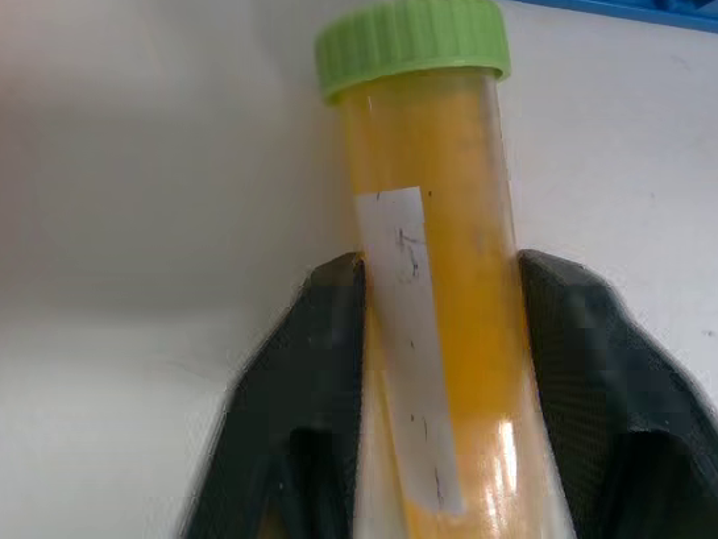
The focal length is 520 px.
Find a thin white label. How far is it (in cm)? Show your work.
Position in the image: (390, 215)
Edges: (387, 192), (431, 510)
Size in pixels = √((431 − 387)² + (510 − 192)²) = 321 px
Actual size ≈ 6.2 cm
Distance from the camera = focal length × actual size / size in pixels = 520 × 6.2 / 321 = 10.0 cm
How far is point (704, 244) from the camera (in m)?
0.128
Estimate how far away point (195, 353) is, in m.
0.101
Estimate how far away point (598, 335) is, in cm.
7.3
